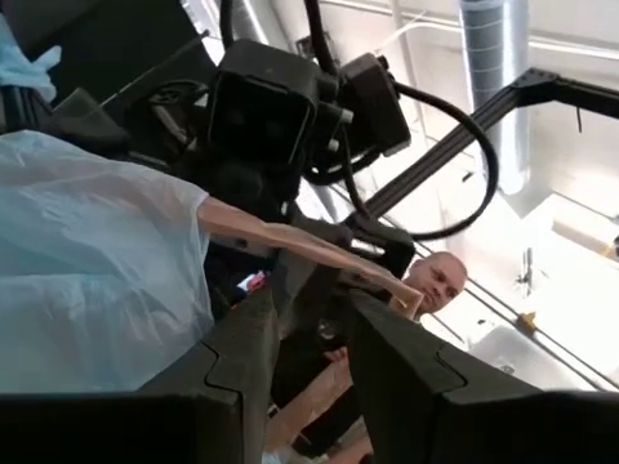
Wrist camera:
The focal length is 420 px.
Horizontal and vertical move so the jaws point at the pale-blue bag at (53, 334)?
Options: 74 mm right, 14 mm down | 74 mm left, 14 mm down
74 mm left, 14 mm down
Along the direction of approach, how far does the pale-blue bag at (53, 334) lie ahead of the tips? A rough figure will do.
8 mm
